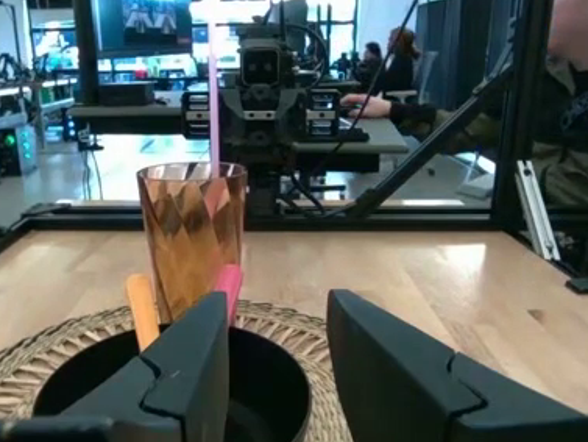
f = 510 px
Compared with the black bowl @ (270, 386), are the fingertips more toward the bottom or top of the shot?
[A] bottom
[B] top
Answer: B
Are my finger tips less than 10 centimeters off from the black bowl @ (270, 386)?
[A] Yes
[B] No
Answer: B
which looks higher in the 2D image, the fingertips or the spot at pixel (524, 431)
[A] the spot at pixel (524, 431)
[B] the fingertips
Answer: B
